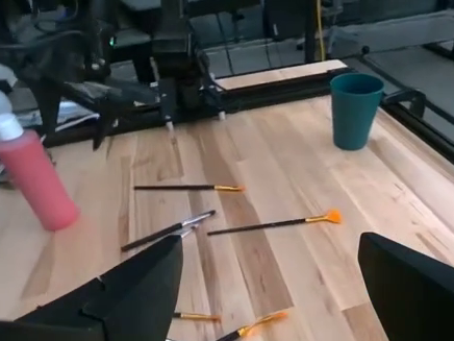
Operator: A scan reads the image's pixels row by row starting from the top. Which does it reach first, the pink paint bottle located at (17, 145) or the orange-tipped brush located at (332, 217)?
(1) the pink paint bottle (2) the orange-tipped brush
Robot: 1
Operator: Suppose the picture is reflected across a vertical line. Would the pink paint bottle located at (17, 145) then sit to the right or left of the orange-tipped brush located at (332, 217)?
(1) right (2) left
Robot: 1
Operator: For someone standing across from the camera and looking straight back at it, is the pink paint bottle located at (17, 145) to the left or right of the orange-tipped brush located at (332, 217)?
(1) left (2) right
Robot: 2
